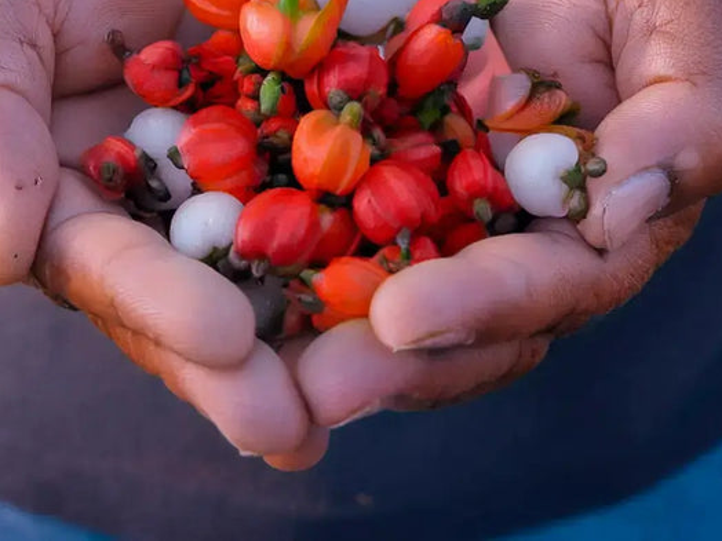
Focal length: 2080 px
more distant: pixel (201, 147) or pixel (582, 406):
Pixel (582, 406)
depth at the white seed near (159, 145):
37.1 centimeters
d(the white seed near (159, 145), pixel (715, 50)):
10.0 centimeters
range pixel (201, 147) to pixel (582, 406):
10.6 centimeters
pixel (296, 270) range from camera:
35.6 centimeters
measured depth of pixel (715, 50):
34.4 centimeters
